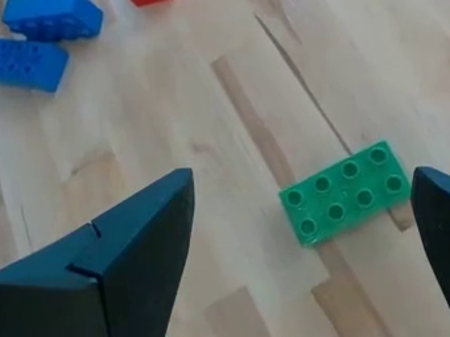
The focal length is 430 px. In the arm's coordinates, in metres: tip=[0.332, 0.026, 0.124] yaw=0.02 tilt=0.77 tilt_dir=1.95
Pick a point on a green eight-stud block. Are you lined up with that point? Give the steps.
Green eight-stud block: pixel (351, 191)
Going straight down, the gripper lands at: (376, 233)
Offset right in the picture ≈ -0.009 m
Offset up in the picture ≈ 0.020 m
Picture right, in the arm's axes = (cos(yaw), sin(yaw)) = (cos(0.02), sin(0.02)) = (1.000, 0.020)
Picture up, in the arm's axes = (-sin(yaw), cos(yaw)) = (-0.020, 1.000)
Move = offset right · picture right + offset up · picture up = -0.009 · (1.000, 0.020) + 0.020 · (-0.020, 1.000) = (-0.009, 0.020) m
Goal = tip + move = (0.332, 0.026) + (-0.009, 0.020) = (0.323, 0.046) m
Length of the move = √((-0.009)² + 0.020²) = 0.022 m
Lined up (within 0.02 m)? 0.022 ≥ 0.02, so no
